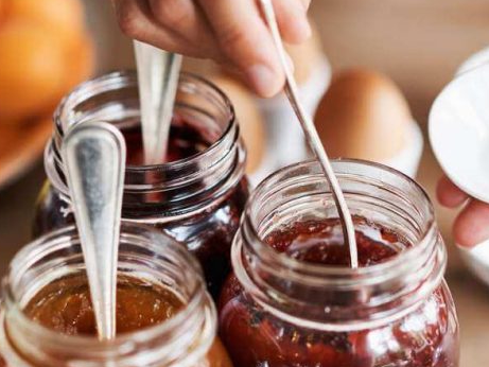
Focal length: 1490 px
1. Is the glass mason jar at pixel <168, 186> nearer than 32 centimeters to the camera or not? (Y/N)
N
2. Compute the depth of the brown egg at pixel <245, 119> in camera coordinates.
73.6 centimeters.
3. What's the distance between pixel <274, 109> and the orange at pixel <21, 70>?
Best guess: 13.1 centimeters.
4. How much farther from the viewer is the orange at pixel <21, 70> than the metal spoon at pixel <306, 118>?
25.1 centimeters.
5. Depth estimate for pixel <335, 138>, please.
Pixel <335, 138> sits about 70.9 centimeters away.
